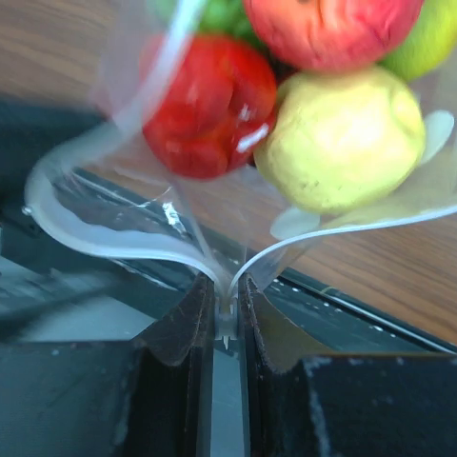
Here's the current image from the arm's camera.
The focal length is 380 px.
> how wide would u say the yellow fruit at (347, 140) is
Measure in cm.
Close to 7.5 centimeters.
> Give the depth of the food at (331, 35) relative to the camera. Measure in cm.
It's roughly 15.1 centimeters from the lens.
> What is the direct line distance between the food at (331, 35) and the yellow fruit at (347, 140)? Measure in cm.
The distance is about 4.3 centimeters.
